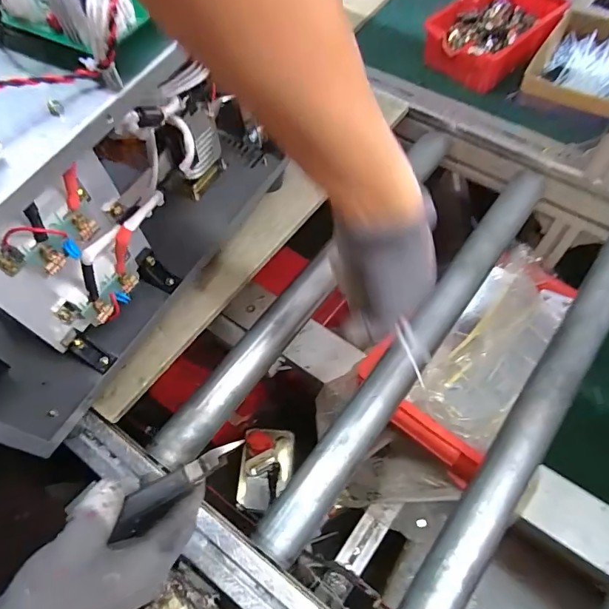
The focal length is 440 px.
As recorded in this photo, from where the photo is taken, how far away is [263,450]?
35.20 inches

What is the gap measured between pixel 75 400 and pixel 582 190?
2.209 ft

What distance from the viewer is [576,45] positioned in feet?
2.288

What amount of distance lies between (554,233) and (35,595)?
75.4cm

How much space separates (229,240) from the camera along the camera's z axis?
56.6cm

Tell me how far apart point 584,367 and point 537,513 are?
26.4 centimetres

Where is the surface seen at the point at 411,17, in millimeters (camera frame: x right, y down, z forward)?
(194, -513, 838)

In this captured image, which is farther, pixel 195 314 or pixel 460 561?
pixel 195 314

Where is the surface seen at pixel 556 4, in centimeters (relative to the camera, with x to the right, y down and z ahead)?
(38.0, -44.6, 69.6)

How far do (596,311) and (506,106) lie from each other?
357mm

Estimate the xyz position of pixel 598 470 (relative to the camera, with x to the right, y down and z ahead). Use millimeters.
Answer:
(840, 477, 1194)

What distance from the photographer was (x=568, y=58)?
69.0 cm

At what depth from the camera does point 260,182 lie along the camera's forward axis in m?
0.574

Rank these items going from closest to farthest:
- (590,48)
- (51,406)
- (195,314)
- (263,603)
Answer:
(263,603)
(51,406)
(195,314)
(590,48)

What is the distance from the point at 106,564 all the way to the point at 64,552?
0.026m

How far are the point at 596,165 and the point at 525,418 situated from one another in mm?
354

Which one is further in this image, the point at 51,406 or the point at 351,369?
the point at 351,369

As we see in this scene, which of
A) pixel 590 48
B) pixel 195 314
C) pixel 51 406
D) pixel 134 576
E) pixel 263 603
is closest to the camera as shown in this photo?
pixel 134 576

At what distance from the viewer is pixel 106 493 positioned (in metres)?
0.269

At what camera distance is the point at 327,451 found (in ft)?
1.441

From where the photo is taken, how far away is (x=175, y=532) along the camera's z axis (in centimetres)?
28.6

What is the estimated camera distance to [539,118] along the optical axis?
66.1 centimetres

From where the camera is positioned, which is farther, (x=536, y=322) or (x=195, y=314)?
(x=536, y=322)
